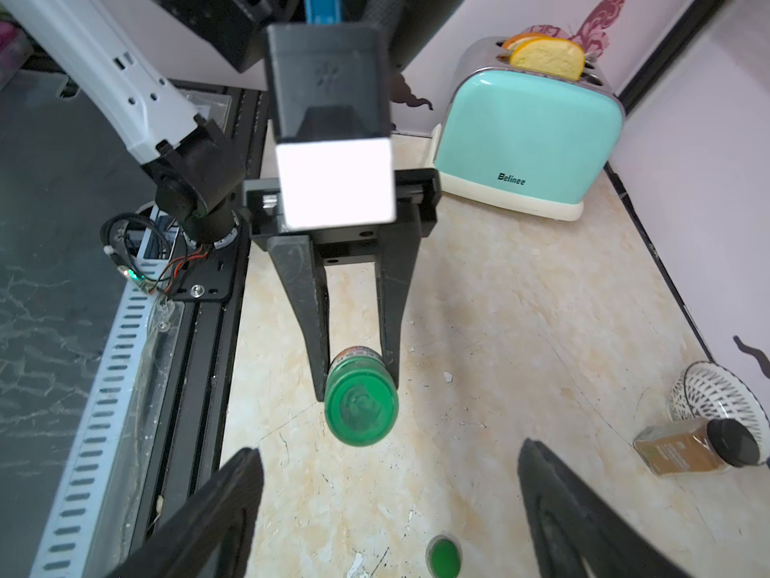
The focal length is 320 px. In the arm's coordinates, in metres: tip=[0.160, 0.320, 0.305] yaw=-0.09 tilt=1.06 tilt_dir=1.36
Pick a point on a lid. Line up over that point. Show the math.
Lid: pixel (360, 400)
Going straight down, the gripper lands at: (326, 492)
Gap right in the image ≈ -0.004 m
Gap up in the image ≈ 0.027 m
Image right, in the arm's axes = (cos(yaw), sin(yaw)) = (cos(-0.09), sin(-0.09)) = (0.996, -0.090)
Image up, in the arm's axes = (-sin(yaw), cos(yaw)) = (0.090, 0.996)
Move = gap right × image right + gap up × image up = -0.004 × (0.996, -0.090) + 0.027 × (0.090, 0.996) = (-0.002, 0.027) m
Target = tip + move = (0.160, 0.320) + (-0.002, 0.027) = (0.158, 0.347) m
Distance to move = √((-0.002)² + 0.027²) = 0.027 m
Lined up to begin with (within 0.02 m)? 0.027 ≥ 0.02, so no
